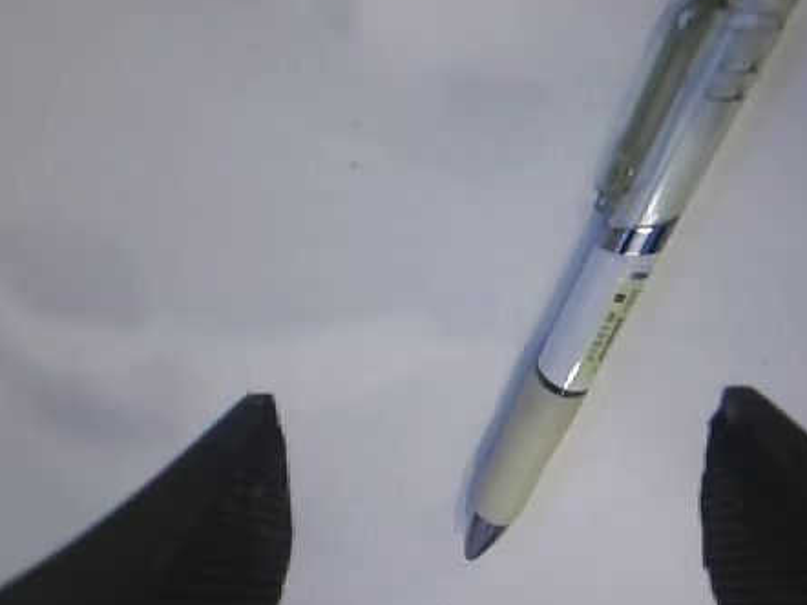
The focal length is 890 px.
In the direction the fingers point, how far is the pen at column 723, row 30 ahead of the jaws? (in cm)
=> 4.1 centimetres forward.
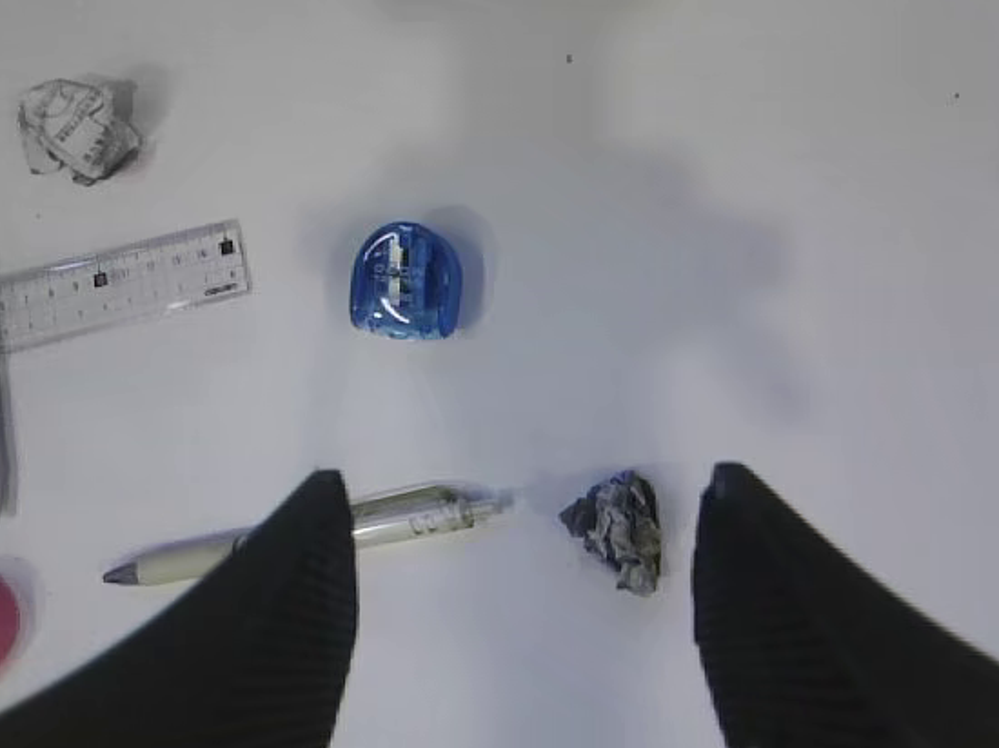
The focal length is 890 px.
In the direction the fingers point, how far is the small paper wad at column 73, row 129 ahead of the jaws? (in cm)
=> 23.1 centimetres forward.
